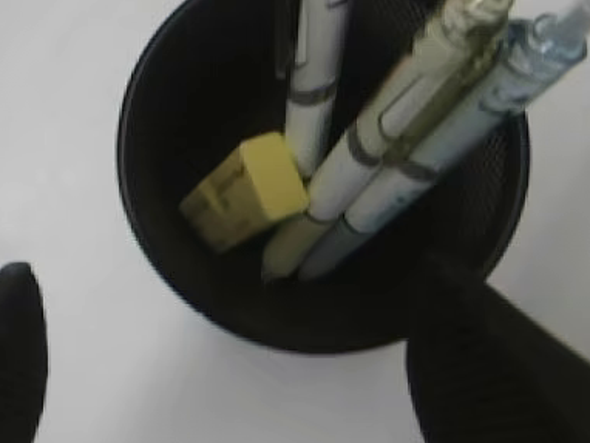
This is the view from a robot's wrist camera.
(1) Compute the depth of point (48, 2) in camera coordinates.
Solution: Approximately 22.8 centimetres
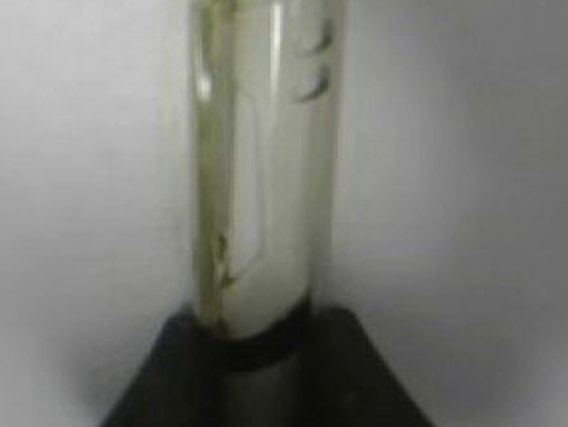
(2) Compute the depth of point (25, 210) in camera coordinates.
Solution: Approximately 10.4 centimetres
